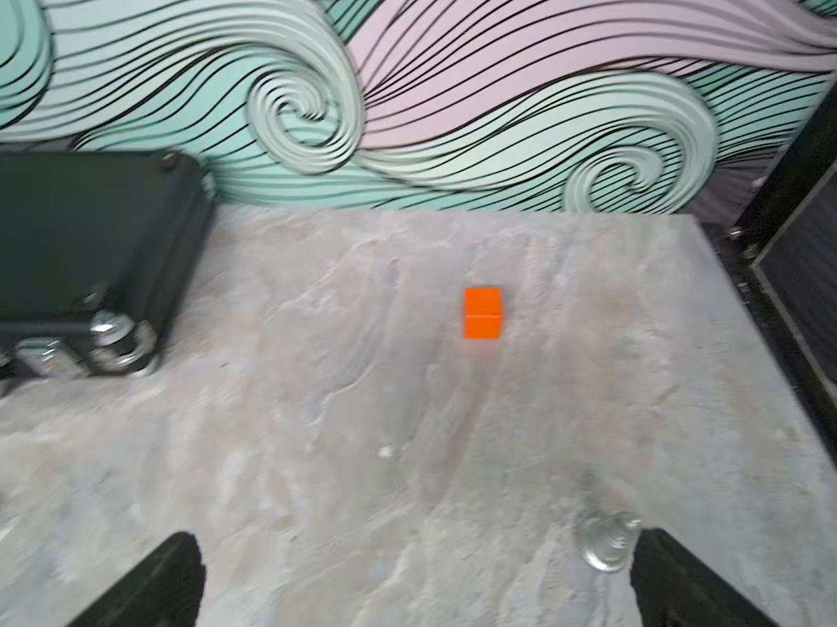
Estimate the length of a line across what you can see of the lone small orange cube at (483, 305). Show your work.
True span ~ 4.1 cm
Opposite edges: (483, 287), (483, 339)
Span in pixels = 339 - 287 = 52 px
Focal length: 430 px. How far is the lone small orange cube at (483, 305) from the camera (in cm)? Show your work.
Distance = focal length * true span / span in pixels = 430 * 4.1 / 52 = 33.9 cm
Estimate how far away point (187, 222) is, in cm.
39.1
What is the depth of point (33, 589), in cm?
24.9
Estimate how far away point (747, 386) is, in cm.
35.0
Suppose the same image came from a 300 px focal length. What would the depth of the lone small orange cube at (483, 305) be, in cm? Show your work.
Distance = focal length * true span / span in pixels = 300 * 4.1 / 52 = 23.7 cm
